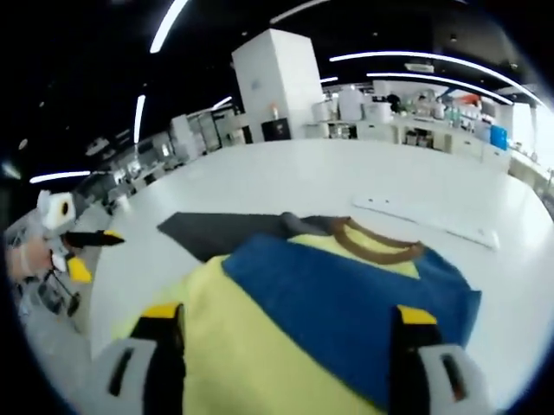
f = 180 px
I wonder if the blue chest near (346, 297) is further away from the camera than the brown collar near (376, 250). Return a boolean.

false

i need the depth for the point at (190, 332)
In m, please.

about 0.158 m

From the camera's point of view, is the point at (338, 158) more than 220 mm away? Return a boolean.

true

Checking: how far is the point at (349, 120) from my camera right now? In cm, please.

about 189.8 cm

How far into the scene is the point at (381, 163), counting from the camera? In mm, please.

about 441 mm

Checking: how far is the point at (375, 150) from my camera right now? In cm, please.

about 55.0 cm

